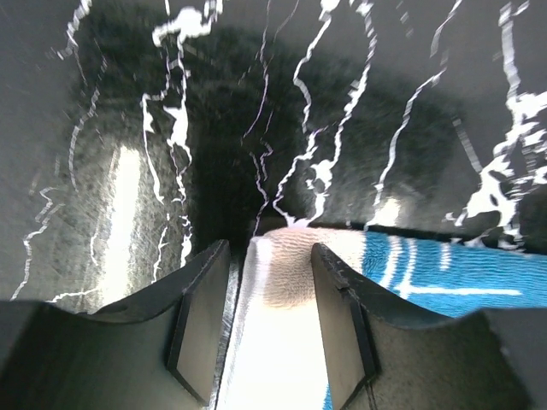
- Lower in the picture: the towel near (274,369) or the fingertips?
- the towel near (274,369)
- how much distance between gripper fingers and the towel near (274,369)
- 64 mm
